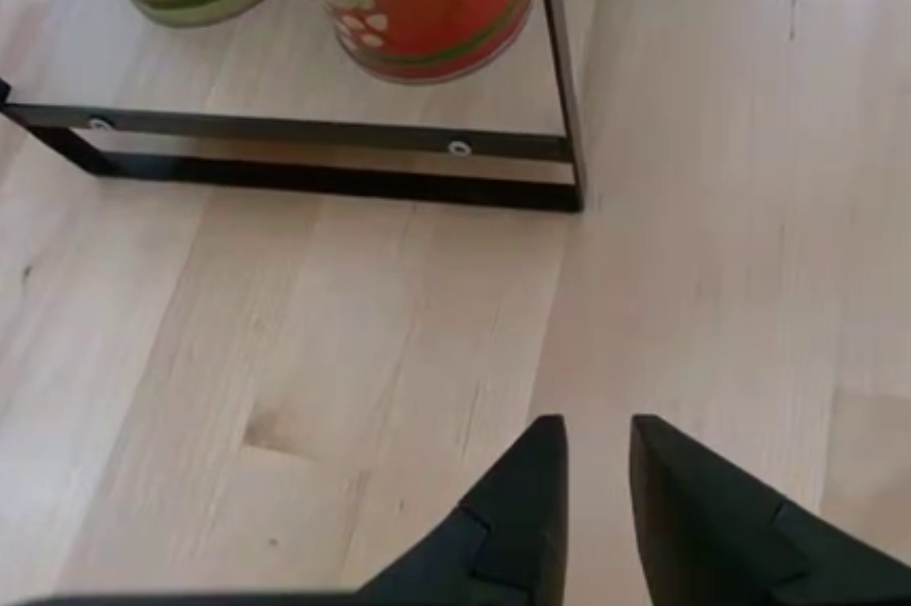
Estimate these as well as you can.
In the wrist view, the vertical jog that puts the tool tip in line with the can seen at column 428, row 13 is seven centimetres up.
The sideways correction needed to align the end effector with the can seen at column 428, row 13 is four centimetres left.
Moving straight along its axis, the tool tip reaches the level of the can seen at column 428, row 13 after eleven centimetres.
